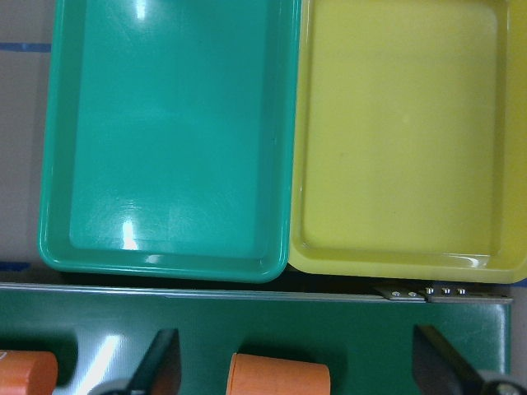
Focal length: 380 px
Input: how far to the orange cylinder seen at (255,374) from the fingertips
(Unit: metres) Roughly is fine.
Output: About 0.17 metres.
